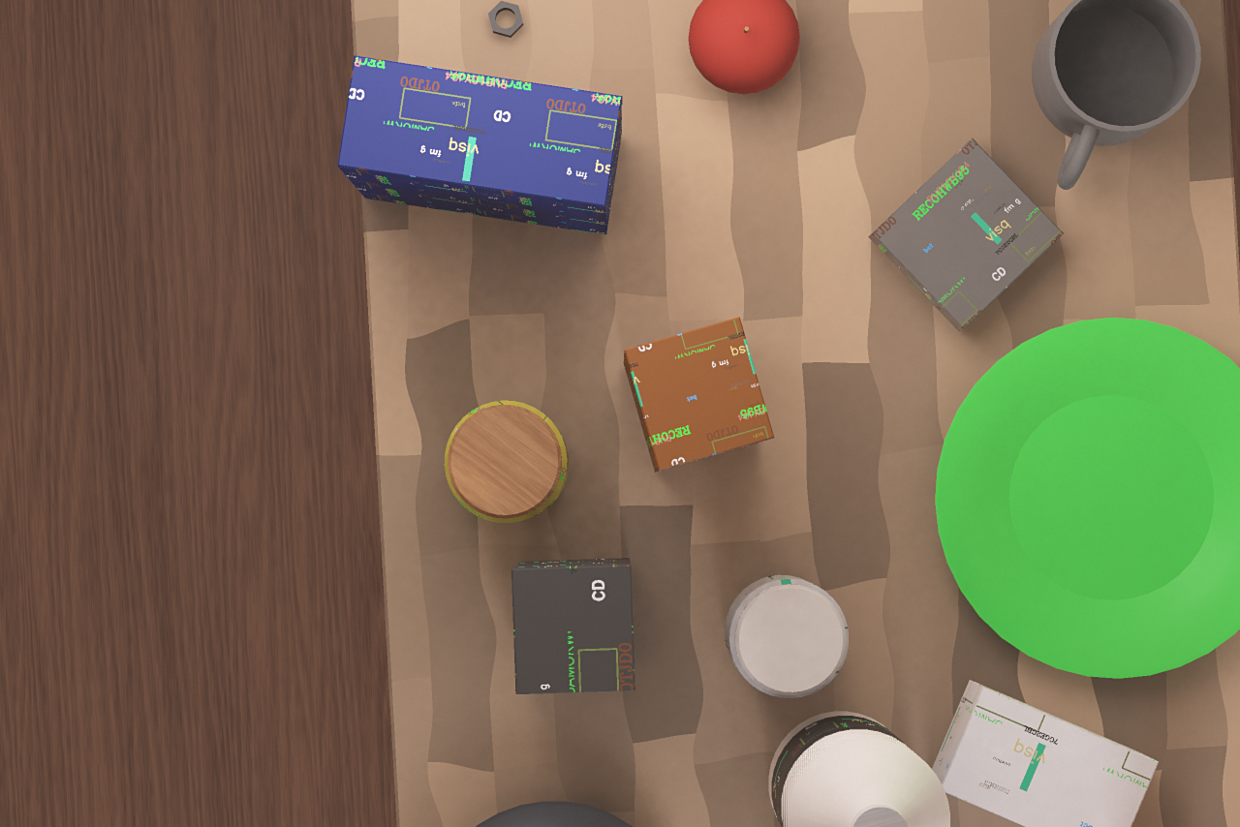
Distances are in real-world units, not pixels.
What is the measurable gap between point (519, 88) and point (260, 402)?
2.920ft

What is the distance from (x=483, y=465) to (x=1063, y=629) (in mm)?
372

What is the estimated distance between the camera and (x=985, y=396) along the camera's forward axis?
2040 millimetres

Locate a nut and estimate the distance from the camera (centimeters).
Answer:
(501,8), 205.3 centimeters

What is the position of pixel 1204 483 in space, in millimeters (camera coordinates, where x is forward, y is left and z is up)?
(2053, -356, -43)

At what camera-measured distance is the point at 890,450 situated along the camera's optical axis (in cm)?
205.7

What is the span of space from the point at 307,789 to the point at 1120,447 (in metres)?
0.887

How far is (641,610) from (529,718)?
95 millimetres

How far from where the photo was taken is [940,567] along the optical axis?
205.6cm

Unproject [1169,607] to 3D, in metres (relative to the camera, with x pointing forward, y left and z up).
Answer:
(2.047, -0.334, -0.118)

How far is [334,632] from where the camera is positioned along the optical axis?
2690 millimetres

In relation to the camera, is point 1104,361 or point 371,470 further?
point 371,470

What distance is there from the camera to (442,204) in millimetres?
2017

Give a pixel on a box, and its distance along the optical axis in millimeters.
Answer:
(573, 626), 1865 millimeters

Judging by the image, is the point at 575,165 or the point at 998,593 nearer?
the point at 575,165

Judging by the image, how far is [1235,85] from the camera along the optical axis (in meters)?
2.701

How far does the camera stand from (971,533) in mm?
2042

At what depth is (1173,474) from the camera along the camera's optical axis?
2.053m

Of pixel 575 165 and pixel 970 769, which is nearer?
pixel 575 165
